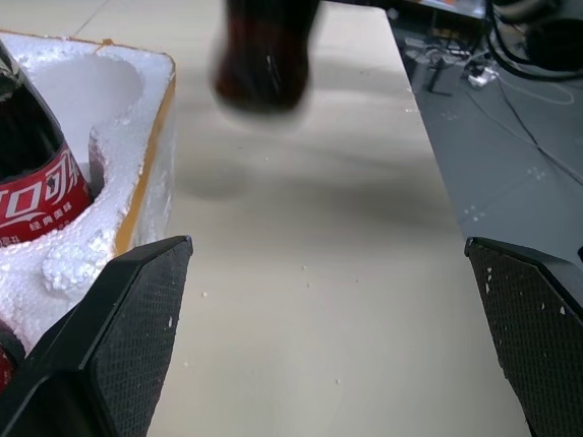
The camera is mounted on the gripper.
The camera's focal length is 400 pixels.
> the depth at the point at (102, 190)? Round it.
It's about 19 centimetres away.
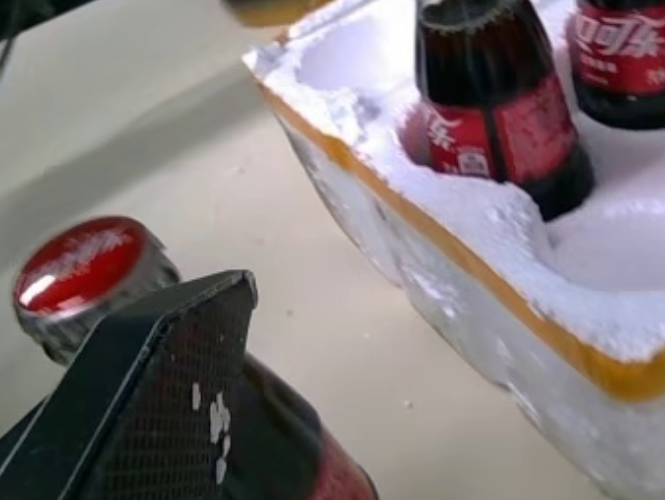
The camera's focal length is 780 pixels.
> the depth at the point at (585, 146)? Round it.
It's about 29 centimetres away.
